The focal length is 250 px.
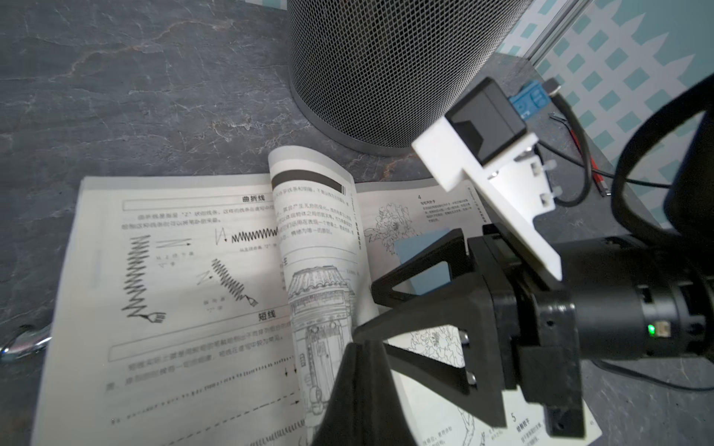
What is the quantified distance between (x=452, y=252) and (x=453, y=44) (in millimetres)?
159

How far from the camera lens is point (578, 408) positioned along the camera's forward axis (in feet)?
0.341

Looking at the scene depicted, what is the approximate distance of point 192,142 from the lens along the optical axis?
0.244 m

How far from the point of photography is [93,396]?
145mm

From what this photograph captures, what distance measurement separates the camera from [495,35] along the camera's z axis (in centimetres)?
21.5

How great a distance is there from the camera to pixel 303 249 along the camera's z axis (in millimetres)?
162

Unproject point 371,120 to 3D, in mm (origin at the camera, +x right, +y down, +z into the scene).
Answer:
(13, -95, 264)

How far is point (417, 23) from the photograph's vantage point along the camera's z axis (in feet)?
0.618

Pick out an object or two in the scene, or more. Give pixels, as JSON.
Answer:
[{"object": "note", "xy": [411, 248]}]

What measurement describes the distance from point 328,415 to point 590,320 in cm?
12.7

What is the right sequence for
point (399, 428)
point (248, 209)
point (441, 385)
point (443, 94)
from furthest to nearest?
point (443, 94), point (248, 209), point (441, 385), point (399, 428)

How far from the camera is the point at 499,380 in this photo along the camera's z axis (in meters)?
0.114

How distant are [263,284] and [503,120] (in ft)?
0.629

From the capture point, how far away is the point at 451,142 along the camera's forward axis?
118mm

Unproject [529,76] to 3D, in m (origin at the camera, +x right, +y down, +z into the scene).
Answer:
(0.397, -0.307, 0.583)

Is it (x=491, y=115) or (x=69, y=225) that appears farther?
(x=69, y=225)

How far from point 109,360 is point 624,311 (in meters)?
0.281

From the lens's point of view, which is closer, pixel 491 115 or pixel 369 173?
pixel 491 115
